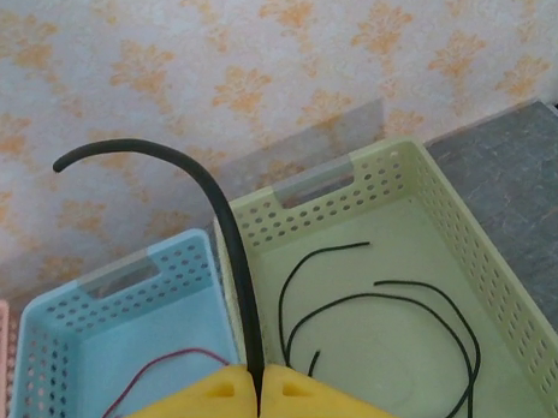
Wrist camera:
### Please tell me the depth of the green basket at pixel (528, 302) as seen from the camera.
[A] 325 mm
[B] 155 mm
[A] 325 mm

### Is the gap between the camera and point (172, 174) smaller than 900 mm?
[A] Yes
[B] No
[A] Yes

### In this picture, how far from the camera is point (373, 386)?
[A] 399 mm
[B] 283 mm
[A] 399 mm

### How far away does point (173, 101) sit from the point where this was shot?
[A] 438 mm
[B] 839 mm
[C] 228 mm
[A] 438 mm

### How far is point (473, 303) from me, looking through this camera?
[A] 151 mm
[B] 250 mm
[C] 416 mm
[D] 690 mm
[C] 416 mm

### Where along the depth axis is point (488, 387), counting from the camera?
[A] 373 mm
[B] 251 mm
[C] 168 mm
[A] 373 mm

